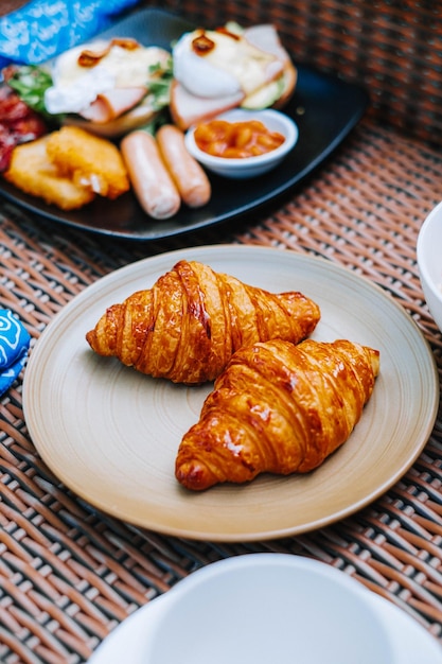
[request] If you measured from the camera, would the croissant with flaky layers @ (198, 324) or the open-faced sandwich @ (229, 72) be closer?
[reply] the croissant with flaky layers
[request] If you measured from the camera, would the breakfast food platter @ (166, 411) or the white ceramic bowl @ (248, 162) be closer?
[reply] the breakfast food platter
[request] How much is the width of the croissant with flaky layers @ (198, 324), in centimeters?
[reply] 6.9 centimeters
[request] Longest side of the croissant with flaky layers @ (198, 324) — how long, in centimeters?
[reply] 13.5 centimeters
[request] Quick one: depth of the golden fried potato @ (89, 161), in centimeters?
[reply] 81.8 centimeters
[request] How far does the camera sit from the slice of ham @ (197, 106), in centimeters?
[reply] 86.4 centimeters
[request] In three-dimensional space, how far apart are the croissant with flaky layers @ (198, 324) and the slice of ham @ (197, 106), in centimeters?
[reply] 24.7 centimeters
